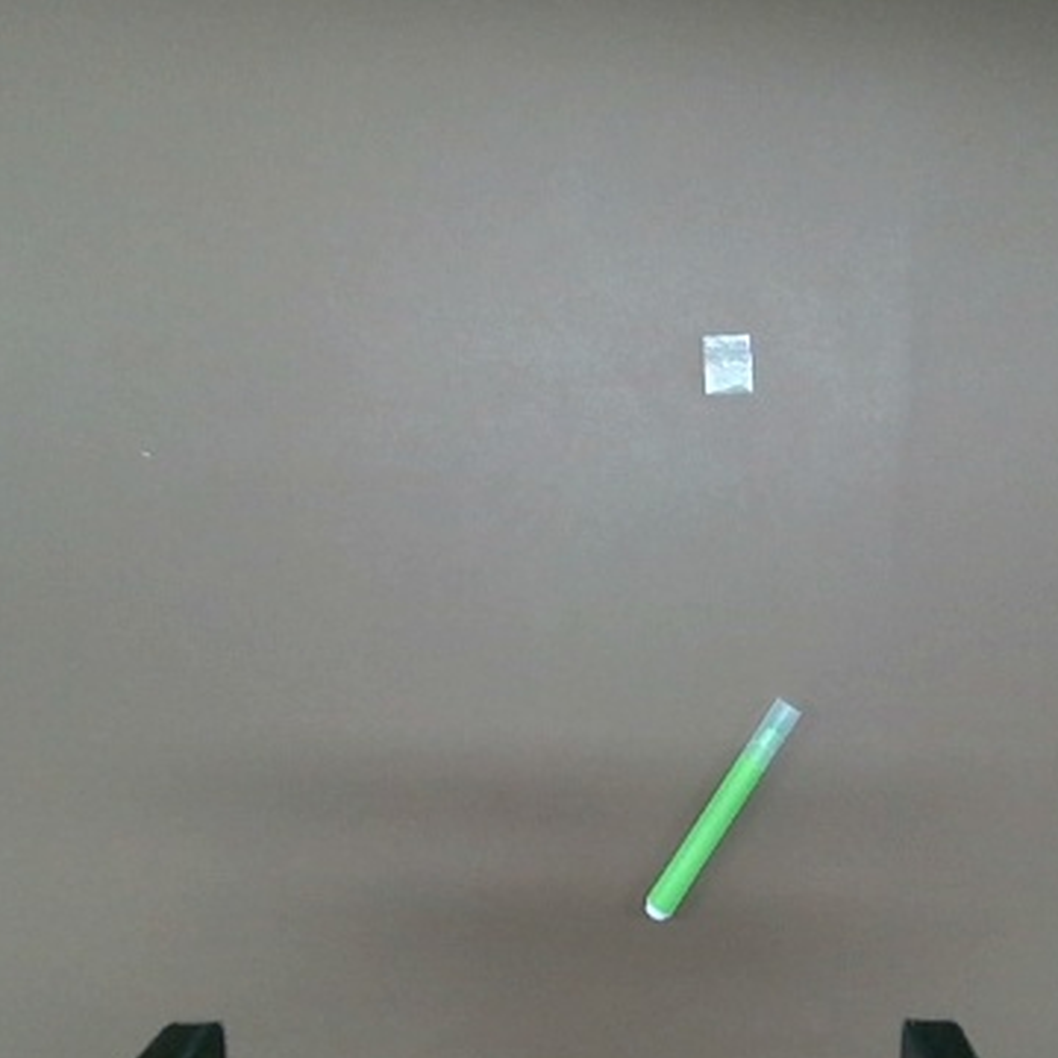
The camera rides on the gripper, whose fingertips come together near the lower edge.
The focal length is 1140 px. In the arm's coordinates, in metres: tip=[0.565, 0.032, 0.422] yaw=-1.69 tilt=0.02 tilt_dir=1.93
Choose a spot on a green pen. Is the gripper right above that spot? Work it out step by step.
Green pen: at (671, 889)
Where the gripper would land: (634, 654)
Offset right in the image: about 0.017 m
Offset up in the image: about -0.121 m
Image right, in the arm's axes = (cos(yaw), sin(yaw)) = (cos(-1.69), sin(-1.69)) = (-0.119, -0.993)
Image up, in the arm's axes = (-sin(yaw), cos(yaw)) = (0.993, -0.119)
Move = offset right * image right + offset up * image up = 0.017 * (-0.119, -0.993) + (-0.121) * (0.993, -0.119) = (-0.122, -0.002) m
Goal = tip + move = (0.565, 0.032) + (-0.122, -0.002) = (0.443, 0.030) m
Distance to move = sqrt((-0.122)^2 + (-0.002)^2) = 0.122 m
Lined up (within 0.02 m)? 0.122 >= 0.02, so no
